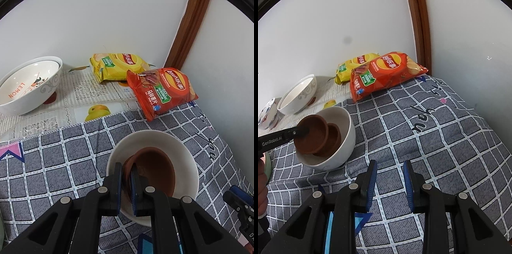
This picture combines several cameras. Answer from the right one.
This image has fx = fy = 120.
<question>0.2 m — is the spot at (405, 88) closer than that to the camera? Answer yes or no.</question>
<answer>No.</answer>
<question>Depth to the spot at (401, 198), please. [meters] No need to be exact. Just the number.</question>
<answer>0.15</answer>
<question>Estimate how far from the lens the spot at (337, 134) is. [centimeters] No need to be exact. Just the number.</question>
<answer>20</answer>
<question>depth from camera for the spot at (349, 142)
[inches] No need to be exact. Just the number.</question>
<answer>7</answer>
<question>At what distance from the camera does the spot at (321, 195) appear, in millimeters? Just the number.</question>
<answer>63</answer>
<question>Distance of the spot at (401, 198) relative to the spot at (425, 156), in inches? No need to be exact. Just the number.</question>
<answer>3</answer>
